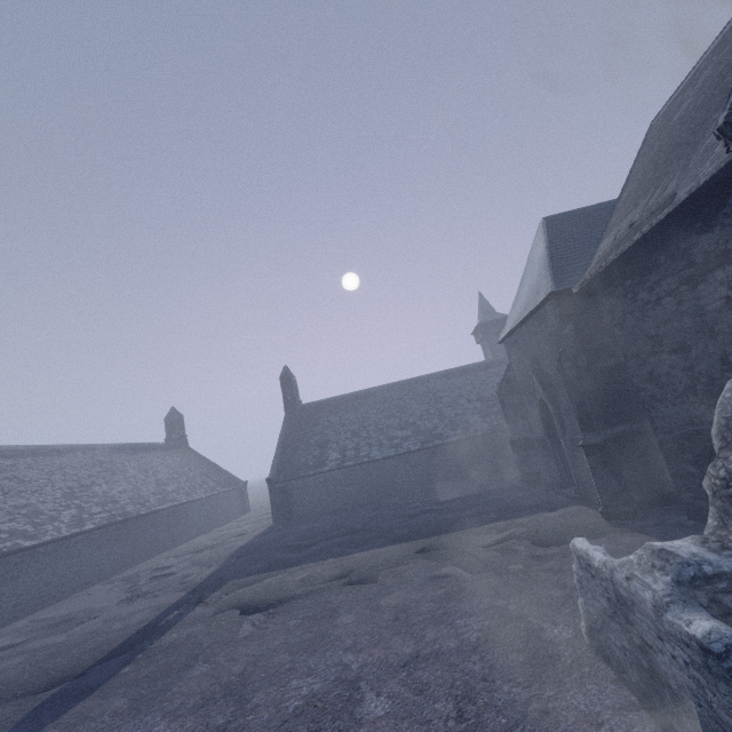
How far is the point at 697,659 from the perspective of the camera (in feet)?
10.1

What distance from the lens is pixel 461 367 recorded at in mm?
34094

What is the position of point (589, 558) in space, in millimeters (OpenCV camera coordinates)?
(3090, 2664, 5059)

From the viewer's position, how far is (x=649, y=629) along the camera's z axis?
3773mm

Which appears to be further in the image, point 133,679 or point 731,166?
point 133,679

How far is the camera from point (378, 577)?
11023mm

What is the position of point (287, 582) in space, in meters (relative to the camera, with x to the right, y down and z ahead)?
(-2.67, 7.40, 12.49)

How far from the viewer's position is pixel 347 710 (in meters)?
5.61

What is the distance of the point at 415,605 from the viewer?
338 inches

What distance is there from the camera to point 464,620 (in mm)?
7422

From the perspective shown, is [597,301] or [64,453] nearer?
[597,301]

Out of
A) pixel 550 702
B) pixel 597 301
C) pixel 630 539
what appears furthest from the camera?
pixel 597 301

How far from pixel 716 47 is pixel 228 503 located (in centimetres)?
4148

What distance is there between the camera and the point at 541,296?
46.8 feet

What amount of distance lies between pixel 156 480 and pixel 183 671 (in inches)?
1026

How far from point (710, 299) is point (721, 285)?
38 cm

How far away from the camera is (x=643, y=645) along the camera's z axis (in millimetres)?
4023

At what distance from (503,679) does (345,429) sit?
25292mm

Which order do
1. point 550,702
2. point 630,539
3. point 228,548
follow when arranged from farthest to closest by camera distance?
point 228,548
point 630,539
point 550,702

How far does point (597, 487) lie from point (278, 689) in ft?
33.4

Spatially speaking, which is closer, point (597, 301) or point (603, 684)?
point (603, 684)

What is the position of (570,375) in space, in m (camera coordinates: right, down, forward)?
(6.69, 0.32, 11.99)

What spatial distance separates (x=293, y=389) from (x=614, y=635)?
104 feet
